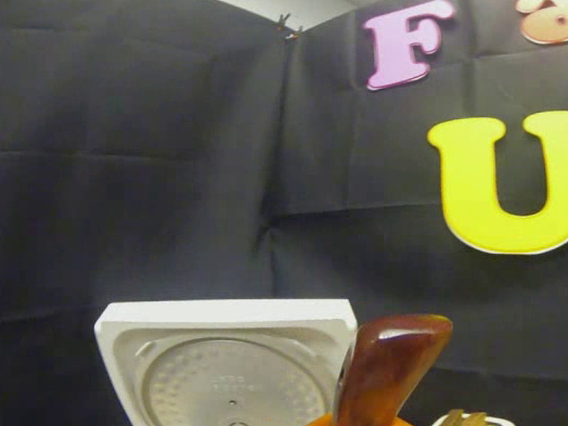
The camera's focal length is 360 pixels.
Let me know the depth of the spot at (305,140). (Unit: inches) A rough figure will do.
41
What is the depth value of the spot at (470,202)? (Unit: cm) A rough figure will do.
63
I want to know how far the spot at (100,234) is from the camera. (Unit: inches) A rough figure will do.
33
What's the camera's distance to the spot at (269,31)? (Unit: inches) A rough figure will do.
48
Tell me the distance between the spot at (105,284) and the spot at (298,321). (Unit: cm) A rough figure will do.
76
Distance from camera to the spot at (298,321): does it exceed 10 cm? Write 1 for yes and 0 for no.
1
